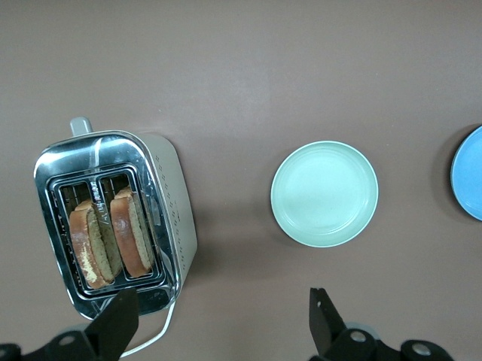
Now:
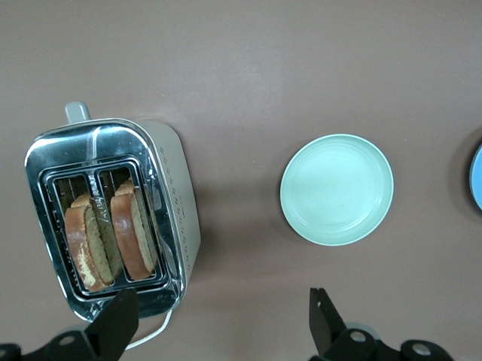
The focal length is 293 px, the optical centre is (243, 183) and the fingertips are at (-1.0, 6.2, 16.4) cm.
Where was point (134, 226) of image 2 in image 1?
[132, 225]
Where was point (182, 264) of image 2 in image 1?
[177, 262]
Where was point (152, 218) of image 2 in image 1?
[149, 220]
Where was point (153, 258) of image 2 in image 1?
[150, 257]
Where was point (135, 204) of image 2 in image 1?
[132, 206]
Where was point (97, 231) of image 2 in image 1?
[98, 232]
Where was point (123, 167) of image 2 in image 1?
[122, 174]
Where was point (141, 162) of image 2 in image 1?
[138, 168]
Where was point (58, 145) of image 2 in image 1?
[64, 155]
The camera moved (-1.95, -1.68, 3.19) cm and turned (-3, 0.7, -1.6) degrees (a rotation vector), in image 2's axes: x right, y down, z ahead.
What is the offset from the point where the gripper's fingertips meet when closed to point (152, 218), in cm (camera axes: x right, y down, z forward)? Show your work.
Same point in image 1: (149, 220)
Lens distortion: small
Corrected for the turn = (149, 220) rotated by (3, -0.7, 1.6) degrees = (145, 202)
Shift in y = 202 - 218 = -16 px
Pixels from centre = 202 - 183 = 19 px
Depth = (focal length * move down - pixels from centre * move ahead) / shift = (293 * (-1.68) - 19 * 3.19) / (-16) = (-492.24 - 60.61) / (-16) = -552.85 / (-16) = 34.6 cm
Right of the camera = (x - centre x) * depth / focal length = (152 - 243) * 34.6 / 293 = -10.7 cm
Down from the camera = (y - centre y) * depth / focal length = (218 - 183) * 34.6 / 293 = 4.1 cm
From the fingertips = (right, down, depth) - fingertips = (-10.7, 4.1, 34.6) - (-1.0, 6.2, 16.4) = (-9.7, -2.1, 18.2) cm
Is that point where the fingertips would close? no
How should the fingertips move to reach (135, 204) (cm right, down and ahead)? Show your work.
Same point in image 1: (132, 206)
Lens distortion: small
Corrected for the turn = (132, 206) rotated by (3, -0.7, 1.6) degrees = (128, 188)
Shift in y = 188 - 204 = -16 px
Pixels from centre = 188 - 183 = 5 px
Depth = (focal length * move down - pixels from centre * move ahead) / shift = (293 * (-1.68) - 5 * 3.19) / (-16) = (-492.24 - 15.95) / (-16) = -508.19 / (-16) = 31.8 cm
Right of the camera = (x - centre x) * depth / focal length = (135 - 243) * 31.8 / 293 = -11.7 cm
Down from the camera = (y - centre y) * depth / focal length = (204 - 183) * 31.8 / 293 = 2.3 cm
From the fingertips = (right, down, depth) - fingertips = (-11.7, 2.3, 31.8) - (-1.0, 6.2, 16.4) = (-10.7, -3.9, 15.4) cm
Is that point where the fingertips would close? no
